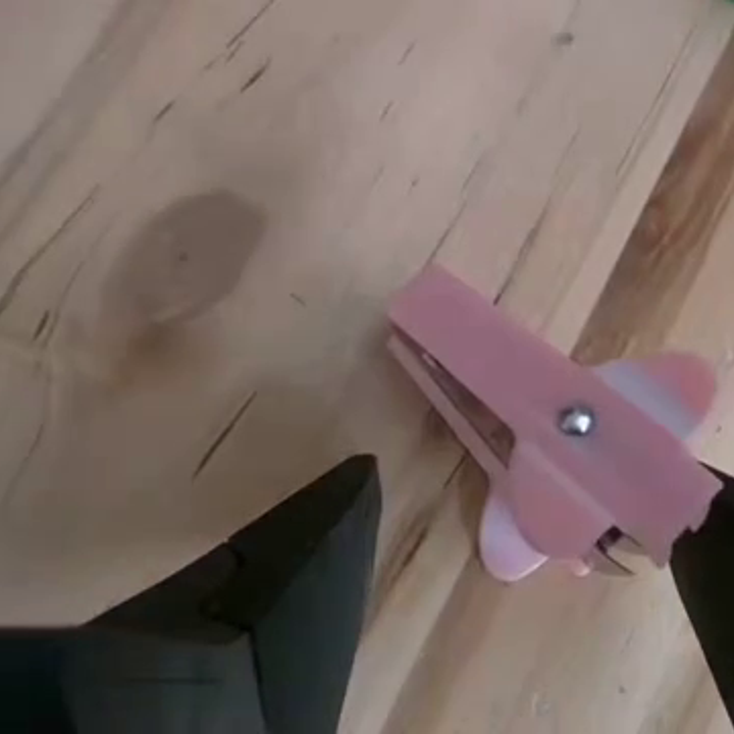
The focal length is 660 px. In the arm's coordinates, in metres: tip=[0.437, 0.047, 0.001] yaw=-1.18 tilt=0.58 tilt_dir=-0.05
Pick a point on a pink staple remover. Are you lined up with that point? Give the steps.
Pink staple remover: at (559, 433)
Going straight down, the gripper lands at: (529, 478)
Gap right in the image ≈ -0.004 m
Gap up in the image ≈ 0.006 m
Image right, in the arm's axes = (cos(yaw), sin(yaw)) = (cos(-1.18), sin(-1.18)) = (0.381, -0.925)
Image up, in the arm's axes = (-sin(yaw), cos(yaw)) = (0.925, 0.381)
Move = gap right × image right + gap up × image up = -0.004 × (0.381, -0.925) + 0.006 × (0.925, 0.381) = (0.004, 0.006) m
Goal = tip + move = (0.437, 0.047) + (0.004, 0.006) = (0.441, 0.053) m
Length of the move = √(0.004² + 0.006²) = 0.007 m
Lined up (within 0.02 m)? 0.007 < 0.02, so yes
